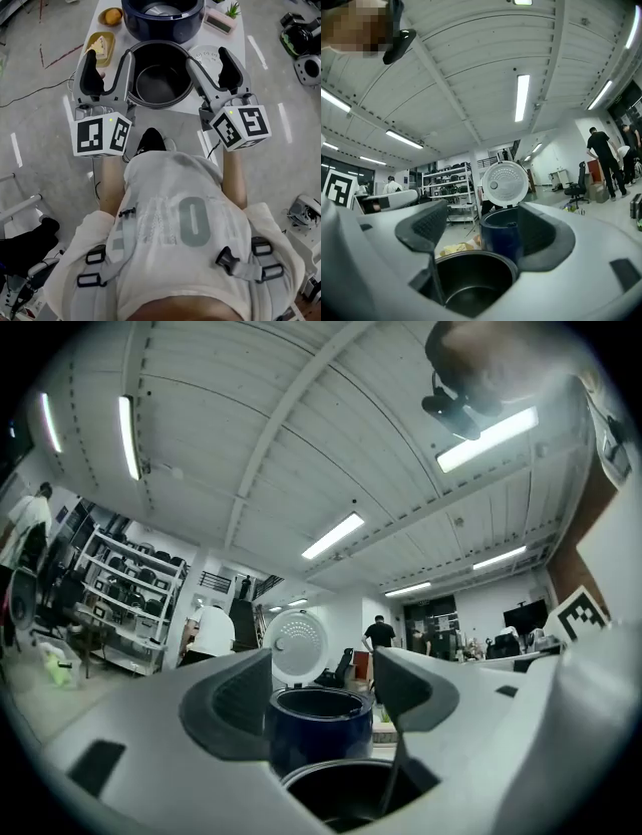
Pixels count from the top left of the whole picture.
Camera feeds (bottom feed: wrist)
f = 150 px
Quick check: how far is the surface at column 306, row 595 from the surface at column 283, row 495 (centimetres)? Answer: 388.1 centimetres
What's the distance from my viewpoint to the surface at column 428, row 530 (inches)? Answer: 87.3 inches
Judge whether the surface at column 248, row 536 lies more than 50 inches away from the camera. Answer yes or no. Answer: yes
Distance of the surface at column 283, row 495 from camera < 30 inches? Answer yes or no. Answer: no
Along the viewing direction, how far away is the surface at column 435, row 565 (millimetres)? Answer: 3116 millimetres
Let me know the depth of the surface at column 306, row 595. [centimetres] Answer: 534.2 centimetres
